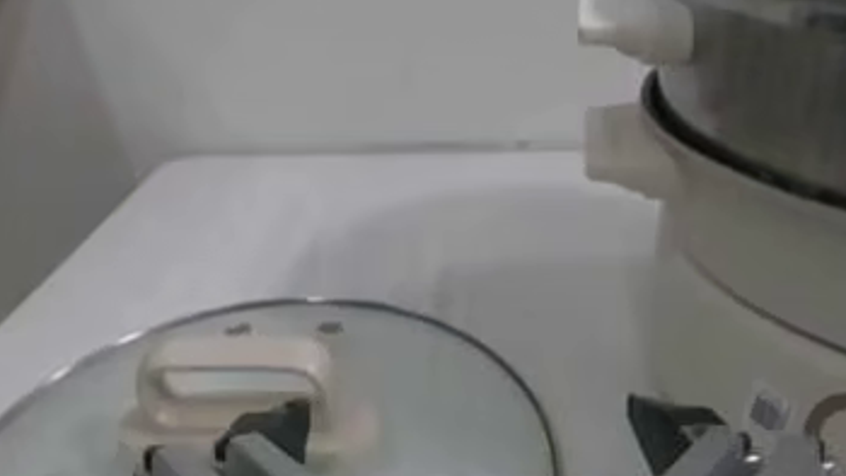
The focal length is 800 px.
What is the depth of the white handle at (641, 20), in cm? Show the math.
Actual size ~ 4.5 cm
Endpoints: (578, 20), (692, 20)
Size in the image = 692 - 578 = 114 px
Distance = focal length * actual size / size in the image = 800 * 4.5 / 114 = 31.6 cm
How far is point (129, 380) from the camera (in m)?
0.441
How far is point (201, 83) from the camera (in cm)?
72.3
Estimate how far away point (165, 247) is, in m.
0.586
